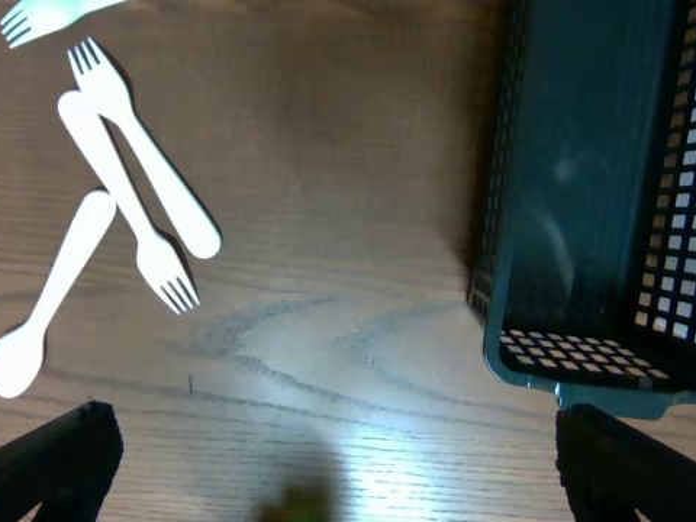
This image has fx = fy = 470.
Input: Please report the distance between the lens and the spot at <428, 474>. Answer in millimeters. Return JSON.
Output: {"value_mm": 331}
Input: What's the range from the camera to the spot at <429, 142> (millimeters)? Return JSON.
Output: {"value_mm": 308}
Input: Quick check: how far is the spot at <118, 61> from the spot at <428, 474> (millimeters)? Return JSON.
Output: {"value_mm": 348}
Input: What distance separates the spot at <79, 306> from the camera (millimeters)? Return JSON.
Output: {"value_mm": 312}
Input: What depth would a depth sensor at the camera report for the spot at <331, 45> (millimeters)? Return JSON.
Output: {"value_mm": 300}
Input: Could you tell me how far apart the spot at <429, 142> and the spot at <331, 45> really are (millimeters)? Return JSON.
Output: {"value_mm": 89}
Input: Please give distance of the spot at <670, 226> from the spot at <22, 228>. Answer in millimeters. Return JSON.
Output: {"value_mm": 412}
